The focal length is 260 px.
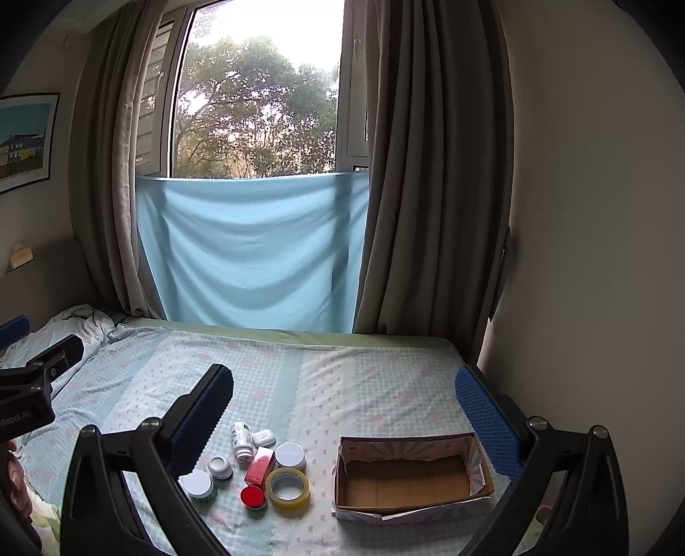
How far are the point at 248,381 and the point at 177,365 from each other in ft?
0.98

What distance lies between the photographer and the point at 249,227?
111.3cm

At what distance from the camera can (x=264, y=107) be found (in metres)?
0.93

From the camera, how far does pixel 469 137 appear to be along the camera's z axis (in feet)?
2.50

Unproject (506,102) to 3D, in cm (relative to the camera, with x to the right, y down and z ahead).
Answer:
(60.3, -70.6, 63.4)

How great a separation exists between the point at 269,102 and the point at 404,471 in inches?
56.31

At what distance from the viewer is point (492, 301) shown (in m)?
0.92

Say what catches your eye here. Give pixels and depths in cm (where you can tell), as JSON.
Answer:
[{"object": "open cardboard box", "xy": [411, 477], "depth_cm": 49.1}, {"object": "wall", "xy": [578, 214]}]

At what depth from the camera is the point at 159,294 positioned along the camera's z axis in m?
1.22

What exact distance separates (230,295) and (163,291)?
437mm

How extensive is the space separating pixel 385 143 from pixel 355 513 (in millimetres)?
1026

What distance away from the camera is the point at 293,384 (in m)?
0.78

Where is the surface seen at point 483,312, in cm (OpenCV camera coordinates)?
(56.2, 7.6, 95.0)

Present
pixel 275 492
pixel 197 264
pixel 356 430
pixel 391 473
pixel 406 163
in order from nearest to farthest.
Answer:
pixel 275 492 < pixel 391 473 < pixel 356 430 < pixel 406 163 < pixel 197 264

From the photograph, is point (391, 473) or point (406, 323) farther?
point (406, 323)

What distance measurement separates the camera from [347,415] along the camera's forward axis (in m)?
0.68

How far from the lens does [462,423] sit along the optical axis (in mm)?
626

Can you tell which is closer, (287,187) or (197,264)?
(287,187)
